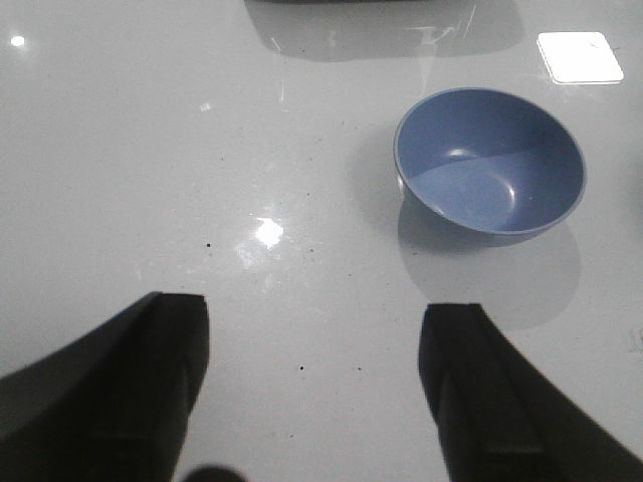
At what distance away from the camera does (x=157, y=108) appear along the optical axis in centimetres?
44.6

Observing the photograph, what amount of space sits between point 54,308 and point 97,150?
142 millimetres

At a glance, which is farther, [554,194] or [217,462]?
[554,194]

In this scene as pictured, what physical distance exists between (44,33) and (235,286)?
35.1 centimetres

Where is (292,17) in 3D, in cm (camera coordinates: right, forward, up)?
(-3.1, 52.0, 21.1)

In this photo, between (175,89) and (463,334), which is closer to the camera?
(463,334)

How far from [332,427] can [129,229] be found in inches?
8.21

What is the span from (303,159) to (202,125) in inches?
3.86

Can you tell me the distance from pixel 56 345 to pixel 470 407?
0.325 m

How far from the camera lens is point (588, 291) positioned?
1.174ft

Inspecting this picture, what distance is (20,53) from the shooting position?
1.584 ft

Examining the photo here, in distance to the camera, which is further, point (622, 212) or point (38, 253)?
point (622, 212)

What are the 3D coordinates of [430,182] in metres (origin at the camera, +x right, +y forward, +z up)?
(0.089, 0.406, 0.030)

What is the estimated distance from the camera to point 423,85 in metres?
0.469

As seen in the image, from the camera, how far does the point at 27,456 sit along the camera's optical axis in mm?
64

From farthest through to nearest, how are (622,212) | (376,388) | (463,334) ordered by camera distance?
(622,212), (376,388), (463,334)

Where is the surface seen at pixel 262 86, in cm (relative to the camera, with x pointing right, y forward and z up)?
(-5.6, 46.4, 12.4)

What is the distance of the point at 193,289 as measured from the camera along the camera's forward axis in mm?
351

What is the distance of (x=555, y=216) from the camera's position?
1.096ft

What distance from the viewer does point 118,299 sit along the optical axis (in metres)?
0.348

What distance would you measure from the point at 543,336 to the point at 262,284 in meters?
0.197

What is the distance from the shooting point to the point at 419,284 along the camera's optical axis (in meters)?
0.359

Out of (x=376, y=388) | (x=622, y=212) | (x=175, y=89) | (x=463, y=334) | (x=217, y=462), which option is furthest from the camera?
(x=175, y=89)
